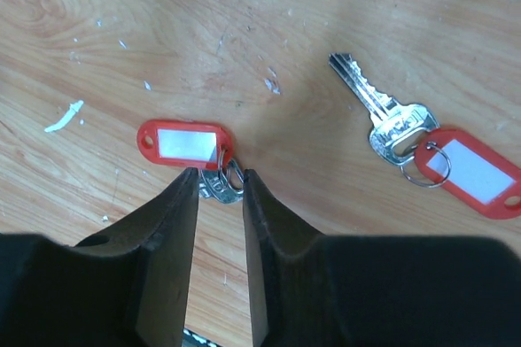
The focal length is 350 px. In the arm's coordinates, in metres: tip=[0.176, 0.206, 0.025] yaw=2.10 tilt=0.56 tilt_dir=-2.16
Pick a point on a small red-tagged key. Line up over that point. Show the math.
Small red-tagged key: pixel (484, 179)
Spot straight below the gripper: (227, 165)
Gap right in the picture ≈ 0.103 m
Gap up in the picture ≈ 0.008 m, after correcting for the viewing angle (in raw pixels, the point is below the landing spot)
Picture right, in the arm's axes = (cos(yaw), sin(yaw)) = (cos(2.10), sin(2.10)) = (-0.505, 0.863)
Picture up, in the arm's axes = (-sin(yaw), cos(yaw)) = (-0.863, -0.505)
Move = gap right * picture right + gap up * picture up = 0.103 * (-0.505, 0.863) + 0.008 * (-0.863, -0.505) = (-0.059, 0.085) m
Target = tip + move = (0.176, 0.206) + (-0.059, 0.085) = (0.117, 0.291) m
Distance to move = sqrt((-0.059)^2 + 0.085^2) = 0.103 m
Already lined up (within 0.02 m)? 0.103 >= 0.02, so no
